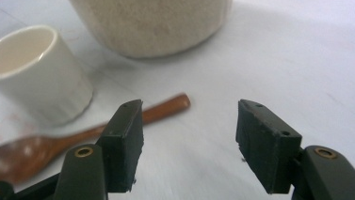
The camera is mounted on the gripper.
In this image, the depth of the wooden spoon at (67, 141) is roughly 172 mm.
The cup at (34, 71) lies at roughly 141 mm from the camera.
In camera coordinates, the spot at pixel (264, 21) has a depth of 238 mm.
